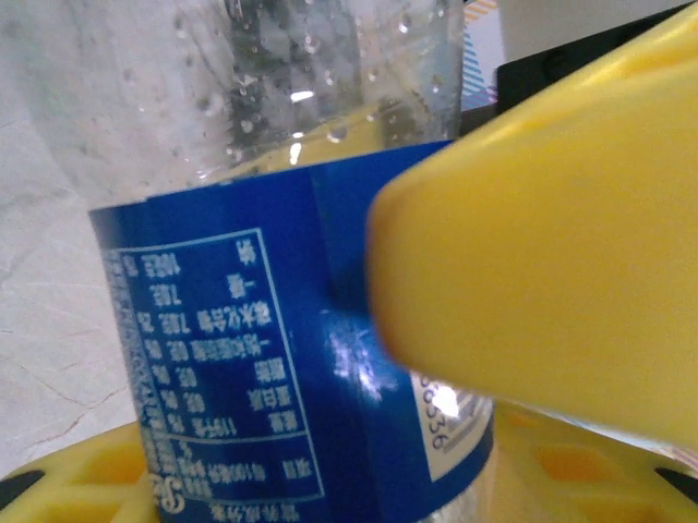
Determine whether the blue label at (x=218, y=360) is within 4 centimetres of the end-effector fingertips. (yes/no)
No.

